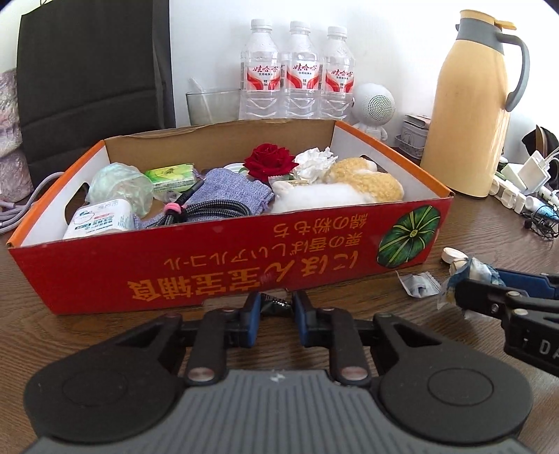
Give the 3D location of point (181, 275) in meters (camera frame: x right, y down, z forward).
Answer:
(-0.056, 0.024, 0.143)

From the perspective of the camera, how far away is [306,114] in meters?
0.39

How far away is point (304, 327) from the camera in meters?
0.10

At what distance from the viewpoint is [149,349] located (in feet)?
0.22

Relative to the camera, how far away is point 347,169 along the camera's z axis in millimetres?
231

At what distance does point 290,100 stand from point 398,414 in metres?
0.41

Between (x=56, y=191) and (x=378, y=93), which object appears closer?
(x=56, y=191)

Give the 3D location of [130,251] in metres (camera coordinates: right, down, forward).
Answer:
(-0.078, 0.009, 0.122)

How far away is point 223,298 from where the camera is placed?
0.16 meters

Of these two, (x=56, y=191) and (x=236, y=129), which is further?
(x=236, y=129)

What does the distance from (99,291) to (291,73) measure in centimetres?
37.7

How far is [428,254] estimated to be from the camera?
0.20 m

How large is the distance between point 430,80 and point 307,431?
2.073 ft

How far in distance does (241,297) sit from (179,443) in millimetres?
131

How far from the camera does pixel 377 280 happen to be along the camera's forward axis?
0.19 meters

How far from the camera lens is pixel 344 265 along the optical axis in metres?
0.17

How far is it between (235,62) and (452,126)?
36.2 cm

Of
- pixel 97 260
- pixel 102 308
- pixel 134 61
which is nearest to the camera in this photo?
pixel 97 260

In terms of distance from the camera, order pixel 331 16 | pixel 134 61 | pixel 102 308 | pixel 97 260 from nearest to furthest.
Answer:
pixel 97 260 < pixel 102 308 < pixel 134 61 < pixel 331 16

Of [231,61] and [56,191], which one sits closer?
[56,191]

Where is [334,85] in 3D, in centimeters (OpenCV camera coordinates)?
(9.0, -24.0, 36.5)

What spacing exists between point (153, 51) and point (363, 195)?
0.974 ft

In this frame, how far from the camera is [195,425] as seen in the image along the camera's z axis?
0.134 feet
